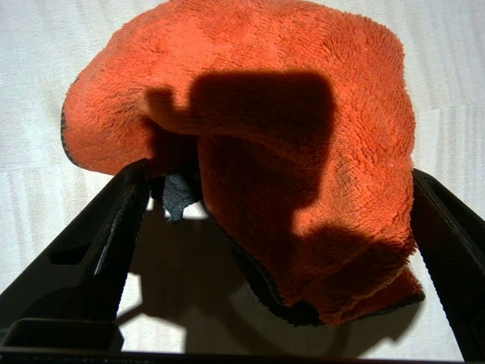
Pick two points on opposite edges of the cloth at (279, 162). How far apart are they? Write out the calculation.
True size ≈ 12.5 cm
Edges: (74, 162), (411, 162)
Size in pixels = 411 − 74 = 337 px
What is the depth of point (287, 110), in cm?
10.1
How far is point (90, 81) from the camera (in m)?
0.11
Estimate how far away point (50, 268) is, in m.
0.07
